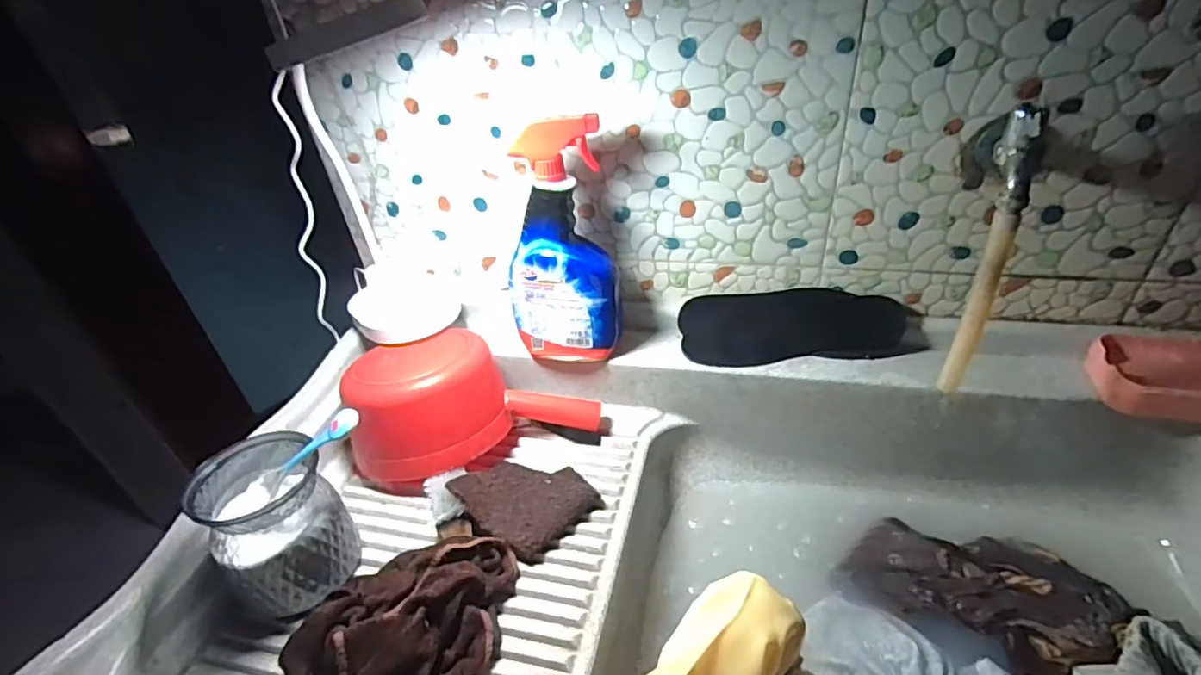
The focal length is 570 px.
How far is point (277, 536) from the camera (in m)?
0.450
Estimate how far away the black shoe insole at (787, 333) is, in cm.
65.4
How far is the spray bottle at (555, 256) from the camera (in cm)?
62.2
